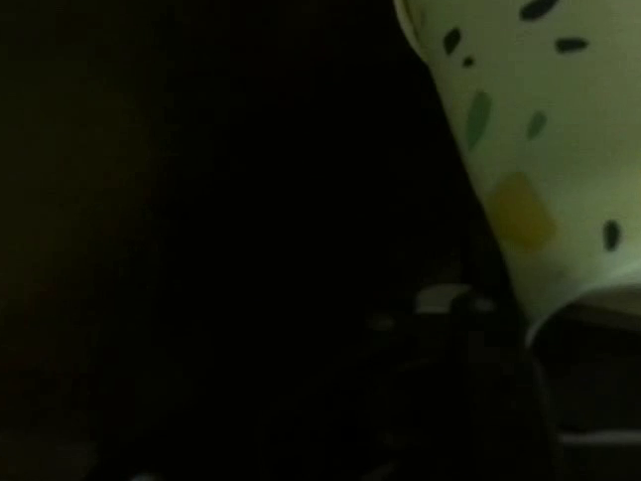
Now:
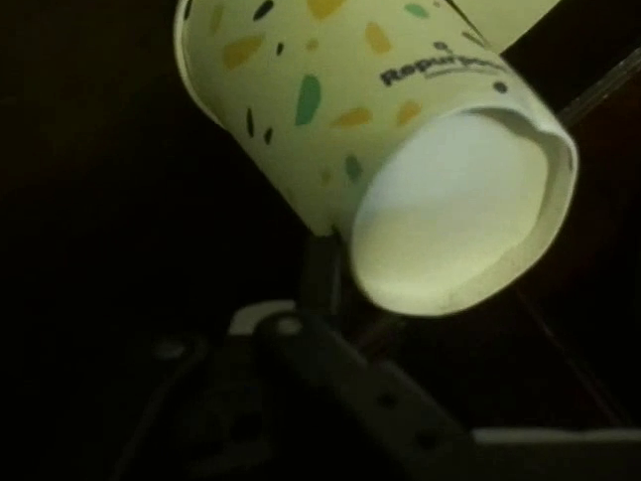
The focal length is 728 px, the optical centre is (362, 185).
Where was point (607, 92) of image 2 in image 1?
out of view
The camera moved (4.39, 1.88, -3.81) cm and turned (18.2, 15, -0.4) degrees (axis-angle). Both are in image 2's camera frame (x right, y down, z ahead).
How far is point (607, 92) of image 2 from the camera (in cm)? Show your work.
Same point in image 1: out of view, so can't triangulate
Depth ≈ 31.7 cm
